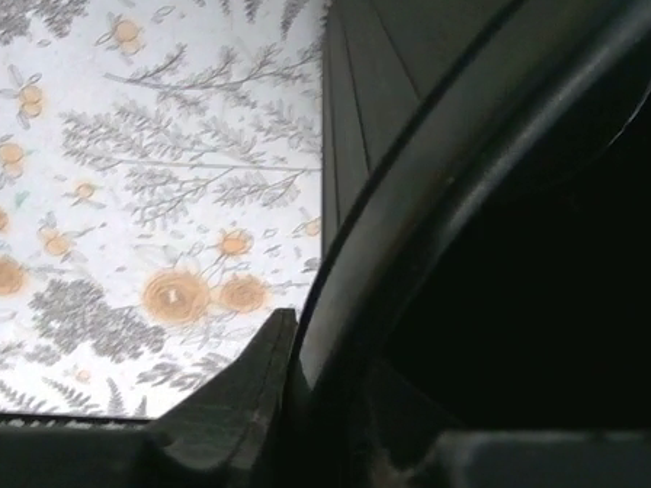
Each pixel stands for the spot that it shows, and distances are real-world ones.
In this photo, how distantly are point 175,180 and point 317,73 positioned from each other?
100 mm

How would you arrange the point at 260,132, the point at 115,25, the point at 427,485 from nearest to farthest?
the point at 427,485, the point at 115,25, the point at 260,132

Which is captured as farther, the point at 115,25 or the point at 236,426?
the point at 115,25

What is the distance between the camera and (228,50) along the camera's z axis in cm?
32.1

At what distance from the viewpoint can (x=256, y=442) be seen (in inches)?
2.96

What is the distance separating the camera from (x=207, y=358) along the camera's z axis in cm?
42.5

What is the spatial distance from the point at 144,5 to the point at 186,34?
0.078 feet

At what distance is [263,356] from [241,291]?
11.48 inches

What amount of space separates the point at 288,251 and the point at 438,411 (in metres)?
0.303

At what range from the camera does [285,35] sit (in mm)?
320

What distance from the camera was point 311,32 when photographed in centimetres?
32.1

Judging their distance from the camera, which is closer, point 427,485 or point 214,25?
point 427,485

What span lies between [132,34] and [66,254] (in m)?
0.140

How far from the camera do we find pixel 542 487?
1.29 inches

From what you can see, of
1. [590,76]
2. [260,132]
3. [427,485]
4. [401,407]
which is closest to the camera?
[427,485]

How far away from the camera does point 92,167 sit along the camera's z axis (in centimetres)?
34.5

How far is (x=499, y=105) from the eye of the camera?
0.068m

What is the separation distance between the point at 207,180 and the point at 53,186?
0.085 m

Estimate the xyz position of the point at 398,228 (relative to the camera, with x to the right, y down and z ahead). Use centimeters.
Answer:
(0.9, -0.2, 7.4)

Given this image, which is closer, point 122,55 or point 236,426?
point 236,426

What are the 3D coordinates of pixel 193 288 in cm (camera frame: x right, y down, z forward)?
(-8.3, 2.8, 39.4)

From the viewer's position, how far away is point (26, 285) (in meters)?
0.380

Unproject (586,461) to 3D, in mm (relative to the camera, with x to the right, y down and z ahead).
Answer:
(14, 12, 34)
